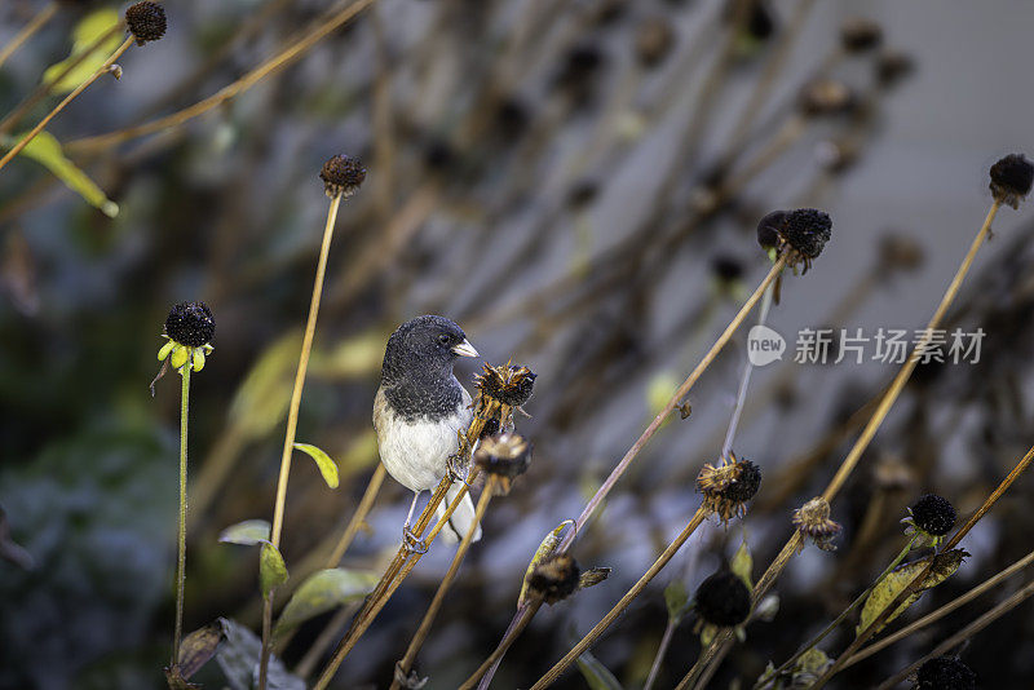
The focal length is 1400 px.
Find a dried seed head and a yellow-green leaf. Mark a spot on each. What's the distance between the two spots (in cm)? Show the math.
Dried seed head: pixel (728, 487), depth ≈ 75.5 cm
Yellow-green leaf: pixel (902, 582), depth ≈ 81.9 cm
Difference in the image plane ≈ 12.7 cm
Depth difference = 81.9 - 75.5 = 6.4 cm
Total distance = √(difference in the image plane² + depth difference²) = √(12.7² + 6.4²) = 14.2 cm
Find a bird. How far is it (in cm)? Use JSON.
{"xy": [425, 415], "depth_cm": 77.0}
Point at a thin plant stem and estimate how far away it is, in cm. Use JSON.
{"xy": [182, 512], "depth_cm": 78.2}
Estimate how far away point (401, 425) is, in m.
0.774
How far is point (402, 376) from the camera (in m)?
0.776
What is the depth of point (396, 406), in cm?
78.1
